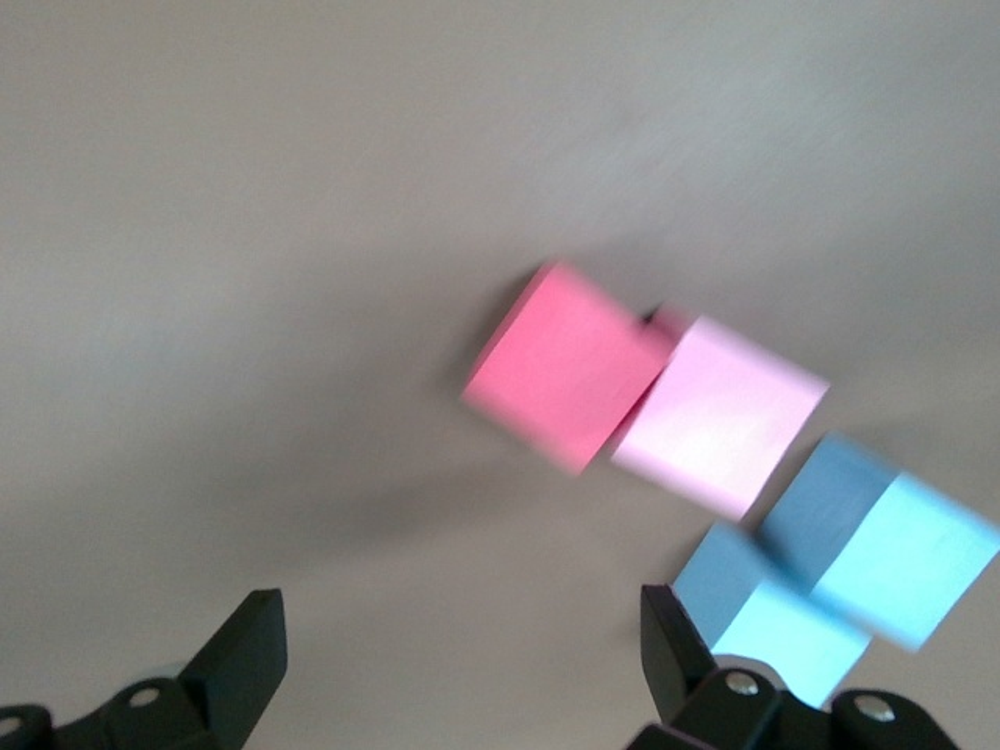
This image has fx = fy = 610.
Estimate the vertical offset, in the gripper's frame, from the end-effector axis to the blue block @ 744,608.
down 54 mm
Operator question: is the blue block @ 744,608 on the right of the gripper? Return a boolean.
true
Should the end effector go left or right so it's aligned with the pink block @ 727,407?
right
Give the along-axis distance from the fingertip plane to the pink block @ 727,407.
83 mm
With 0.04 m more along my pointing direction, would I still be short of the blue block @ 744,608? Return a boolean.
true
